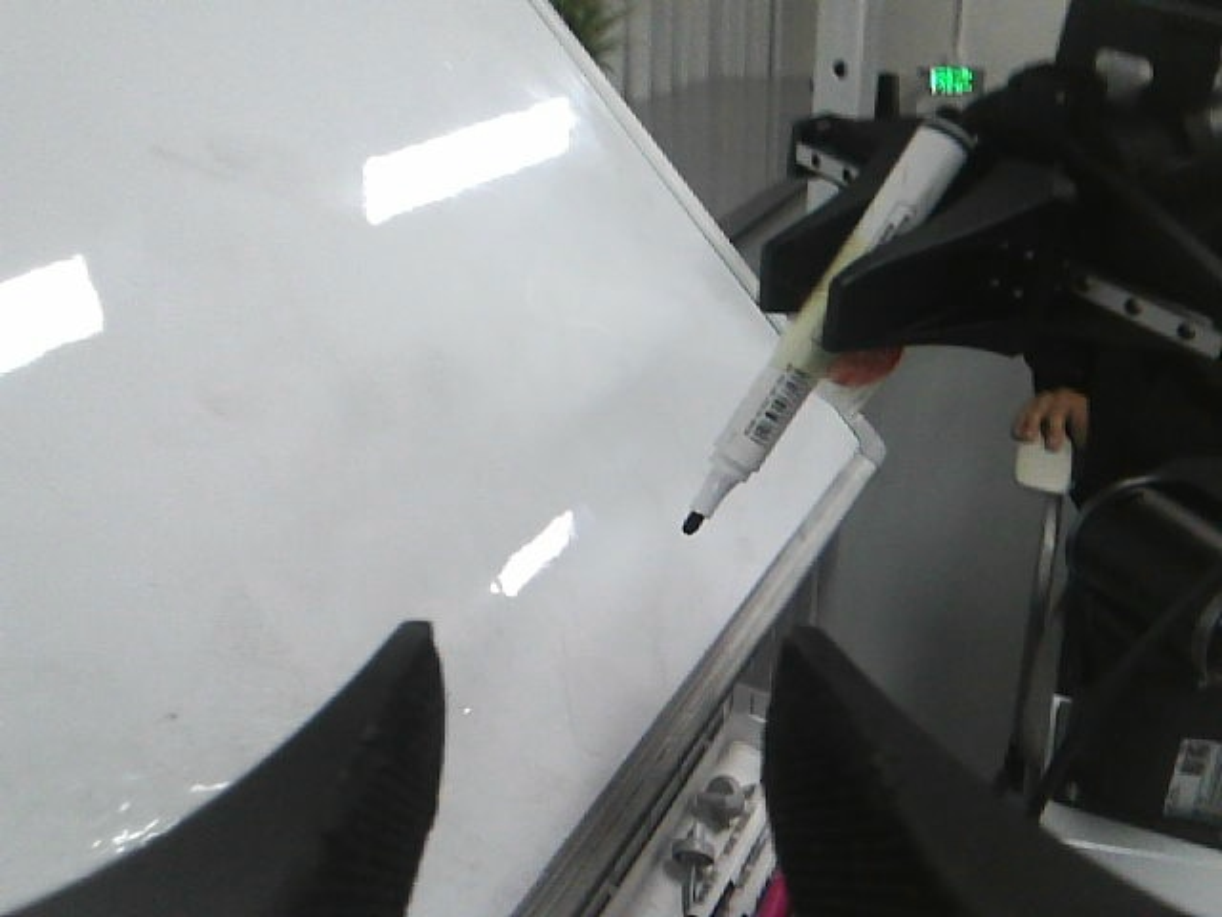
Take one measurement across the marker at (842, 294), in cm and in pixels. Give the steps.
Physical span ≈ 13.8 cm
Edges: (685, 533), (954, 124)
Span in pixels = sqrt((954 - 685)^2 + (533 - 124)^2) = 490 px
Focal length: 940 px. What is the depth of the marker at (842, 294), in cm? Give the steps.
Depth = focal length * physical span / span in pixels = 940 * 13.8 / 490 = 26.5 cm
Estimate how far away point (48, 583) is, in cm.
27.9
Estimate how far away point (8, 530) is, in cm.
27.8
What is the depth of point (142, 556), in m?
0.300
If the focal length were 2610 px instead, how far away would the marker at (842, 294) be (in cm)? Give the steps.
Depth = focal length * physical span / span in pixels = 2610 * 13.8 / 490 = 73.5 cm
